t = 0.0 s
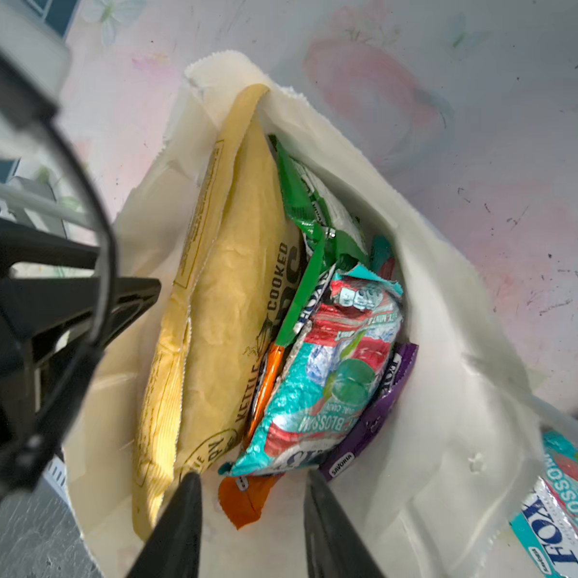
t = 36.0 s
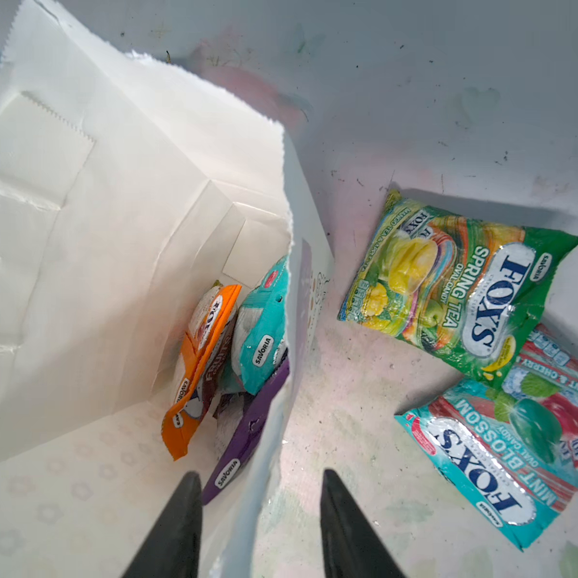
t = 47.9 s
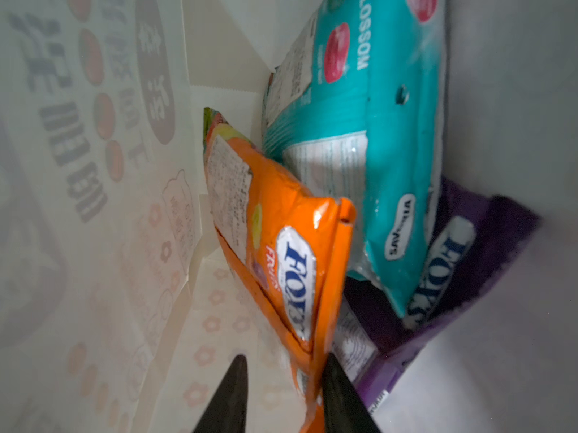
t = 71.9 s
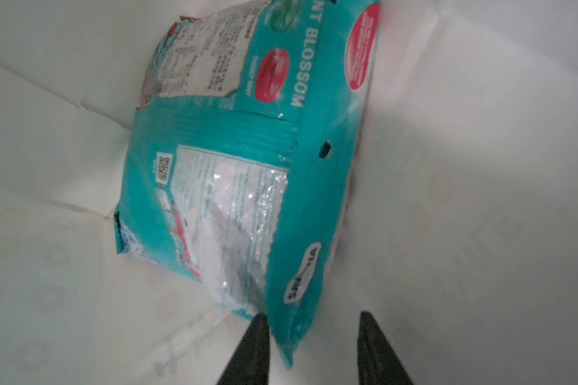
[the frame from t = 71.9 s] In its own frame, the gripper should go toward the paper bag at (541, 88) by 87 mm to the right and 60 mm up.
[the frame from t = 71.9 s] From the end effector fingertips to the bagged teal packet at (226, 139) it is 66 mm.
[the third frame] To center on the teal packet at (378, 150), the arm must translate right.
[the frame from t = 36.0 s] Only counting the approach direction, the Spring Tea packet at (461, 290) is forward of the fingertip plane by 195 mm.
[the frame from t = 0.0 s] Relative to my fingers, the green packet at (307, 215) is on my right.
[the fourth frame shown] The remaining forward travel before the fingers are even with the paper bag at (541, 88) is 45 mm.
